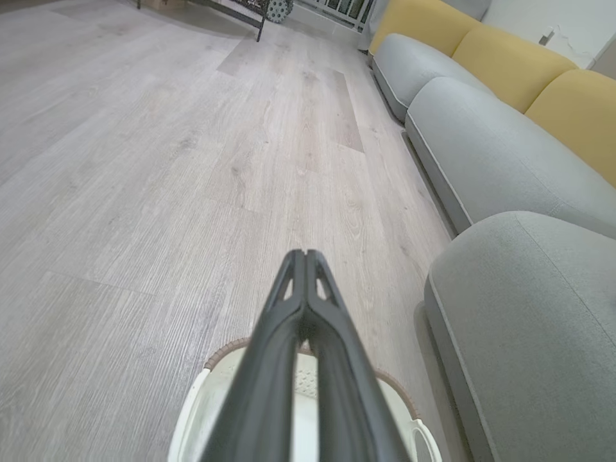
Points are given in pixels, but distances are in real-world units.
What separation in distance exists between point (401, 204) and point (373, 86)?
1506 mm

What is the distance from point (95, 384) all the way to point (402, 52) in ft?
7.430

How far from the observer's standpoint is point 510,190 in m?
0.896

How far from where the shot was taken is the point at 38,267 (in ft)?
1.769

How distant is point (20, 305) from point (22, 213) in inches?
8.28

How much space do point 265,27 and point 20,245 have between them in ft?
8.179

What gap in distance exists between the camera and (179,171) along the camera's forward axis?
84.6cm

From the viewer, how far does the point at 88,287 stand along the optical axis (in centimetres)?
54.6

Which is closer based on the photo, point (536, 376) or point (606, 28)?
point (536, 376)

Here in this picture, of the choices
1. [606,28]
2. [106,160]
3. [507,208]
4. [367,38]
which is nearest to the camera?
[106,160]

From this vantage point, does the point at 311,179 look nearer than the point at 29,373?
No

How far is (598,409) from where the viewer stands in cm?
36.0

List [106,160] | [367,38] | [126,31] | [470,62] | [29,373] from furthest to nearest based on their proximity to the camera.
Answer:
[367,38] → [470,62] → [126,31] → [106,160] → [29,373]

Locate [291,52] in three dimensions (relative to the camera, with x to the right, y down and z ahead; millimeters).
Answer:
(-116, -1243, 2137)

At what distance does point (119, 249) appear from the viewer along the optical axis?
2.030 feet

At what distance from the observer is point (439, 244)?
104.8cm

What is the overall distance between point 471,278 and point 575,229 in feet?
0.745

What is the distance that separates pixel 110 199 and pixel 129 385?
1.367ft

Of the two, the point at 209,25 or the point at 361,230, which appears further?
the point at 209,25

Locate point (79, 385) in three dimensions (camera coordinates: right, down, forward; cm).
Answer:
(-32.5, 22.0, 44.5)

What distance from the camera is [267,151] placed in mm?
1080

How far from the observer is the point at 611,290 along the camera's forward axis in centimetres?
44.7

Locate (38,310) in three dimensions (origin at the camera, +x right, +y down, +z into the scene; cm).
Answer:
(-42.6, 12.7, 49.2)
